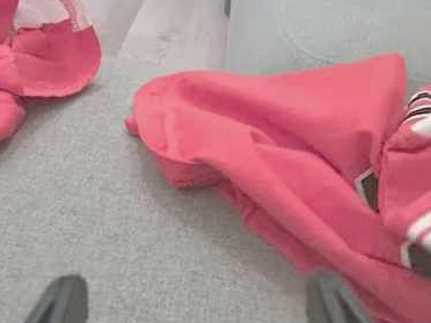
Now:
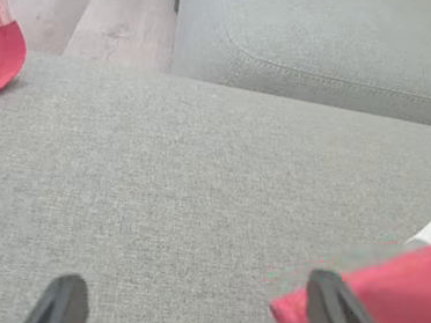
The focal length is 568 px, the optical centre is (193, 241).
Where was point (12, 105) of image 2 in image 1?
[90, 108]
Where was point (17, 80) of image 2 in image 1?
[94, 83]
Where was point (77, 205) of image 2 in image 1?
[160, 203]
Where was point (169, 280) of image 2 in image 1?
[254, 277]
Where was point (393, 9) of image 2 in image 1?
out of view
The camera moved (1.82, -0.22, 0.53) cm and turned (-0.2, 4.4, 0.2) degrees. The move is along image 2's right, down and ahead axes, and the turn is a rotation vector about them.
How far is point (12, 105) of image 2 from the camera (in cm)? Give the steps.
In image 1: (90, 108)
Lens distortion: small
Corrected for the turn = (90, 108) rotated by (0.2, -4.4, -0.2) degrees = (44, 104)
Shift in x = 44 − 12 = 32 px
Pixels from centre = 44 − 193 = -149 px
Depth = (focal length × move right − pixels from centre × move ahead) ÷ shift = (568 × 1.82 − (-149) × 0.53) ÷ 32 = (1033.76 − (-78.97)) ÷ 32 = 1112.73 ÷ 32 = 34.8 cm
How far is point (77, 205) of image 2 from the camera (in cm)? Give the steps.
In image 1: (160, 203)
Lens distortion: small
Corrected for the turn = (160, 203) rotated by (0.2, -4.4, -0.2) degrees = (116, 201)
Shift in x = 116 − 77 = 39 px
Pixels from centre = 116 − 193 = -77 px
Depth = (focal length × move right − pixels from centre × move ahead) ÷ shift = (568 × 1.82 − (-77) × 0.53) ÷ 39 = (1033.76 − (-40.81)) ÷ 39 = 1074.57 ÷ 39 = 27.6 cm
